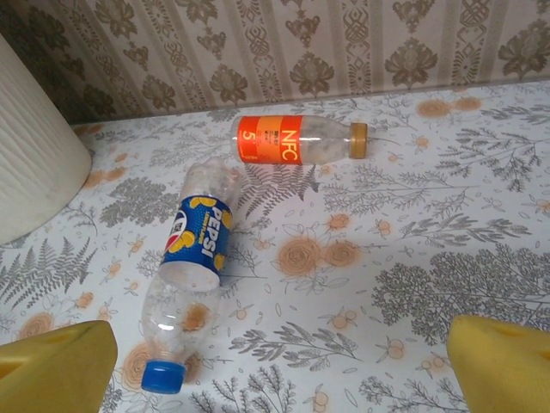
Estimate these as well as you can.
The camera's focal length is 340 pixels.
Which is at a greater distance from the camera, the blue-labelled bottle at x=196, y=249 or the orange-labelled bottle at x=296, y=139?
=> orange-labelled bottle
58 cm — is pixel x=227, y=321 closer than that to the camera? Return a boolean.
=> true
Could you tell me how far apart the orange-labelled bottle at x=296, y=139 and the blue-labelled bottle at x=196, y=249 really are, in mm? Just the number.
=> 166
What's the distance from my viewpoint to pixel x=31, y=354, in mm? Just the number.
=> 71
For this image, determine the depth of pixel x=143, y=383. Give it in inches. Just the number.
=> 9.5
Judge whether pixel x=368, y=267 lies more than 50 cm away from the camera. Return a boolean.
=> false
